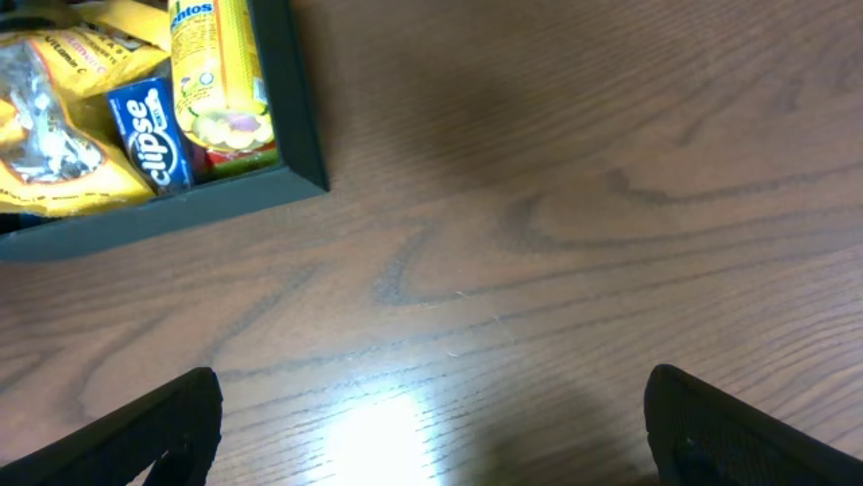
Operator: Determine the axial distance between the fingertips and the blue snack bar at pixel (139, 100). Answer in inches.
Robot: 7.5
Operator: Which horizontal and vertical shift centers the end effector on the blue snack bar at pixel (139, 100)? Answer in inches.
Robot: left 6.7, up 1.6
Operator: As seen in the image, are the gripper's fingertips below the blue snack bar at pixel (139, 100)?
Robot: yes
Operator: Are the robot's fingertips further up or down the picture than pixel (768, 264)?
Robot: down
